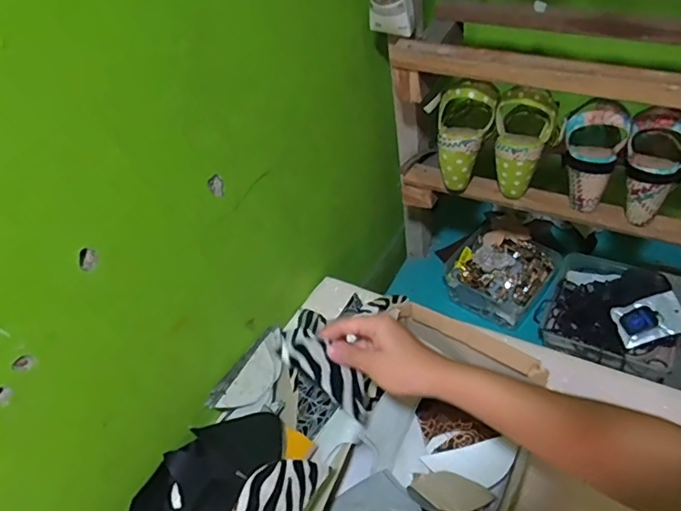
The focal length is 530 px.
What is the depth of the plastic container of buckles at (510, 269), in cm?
92.8
